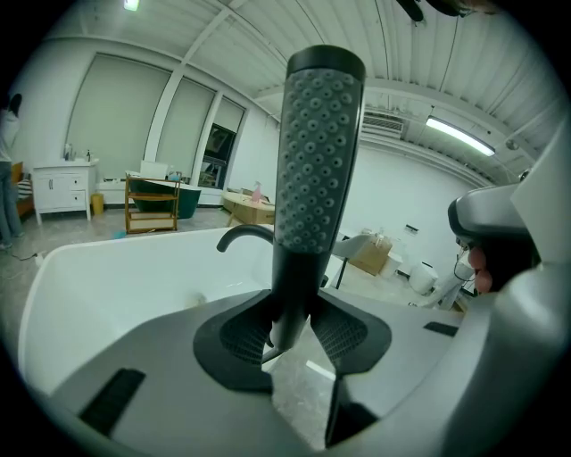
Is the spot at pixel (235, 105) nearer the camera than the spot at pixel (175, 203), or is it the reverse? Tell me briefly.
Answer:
Going with the spot at pixel (175, 203).
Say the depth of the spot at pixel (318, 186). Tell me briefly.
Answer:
I'd say 0.05 m.
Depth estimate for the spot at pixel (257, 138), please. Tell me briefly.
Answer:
Its depth is about 2.96 m.
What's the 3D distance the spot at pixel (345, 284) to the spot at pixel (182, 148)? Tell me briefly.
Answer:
It comes to 3.48 m.
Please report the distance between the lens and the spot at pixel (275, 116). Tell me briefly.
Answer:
2.84 m.
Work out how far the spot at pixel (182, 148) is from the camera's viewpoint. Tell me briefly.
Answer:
Around 1.91 m.
